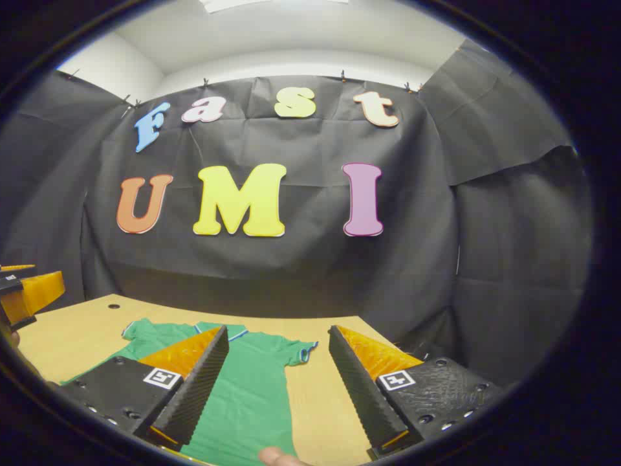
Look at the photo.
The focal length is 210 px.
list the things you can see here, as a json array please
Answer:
["green shirt", "wooden table", "gripper jaws", "square black and white markers", "black cloth backdrop", "colorful letters", "fingertip"]
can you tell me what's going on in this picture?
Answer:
a fisheye view past a pair of black and orange gripper jaws shows a green shirt lying on a light wooden table, with black cloth behind it and colorful letters spelling "fast umi".
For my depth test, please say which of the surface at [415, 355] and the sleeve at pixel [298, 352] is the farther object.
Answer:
the surface at [415, 355]
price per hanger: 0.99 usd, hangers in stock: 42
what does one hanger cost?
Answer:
one hanger costs 0.99 usd.
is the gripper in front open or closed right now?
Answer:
it's open, with a clear gap between the two jaws.
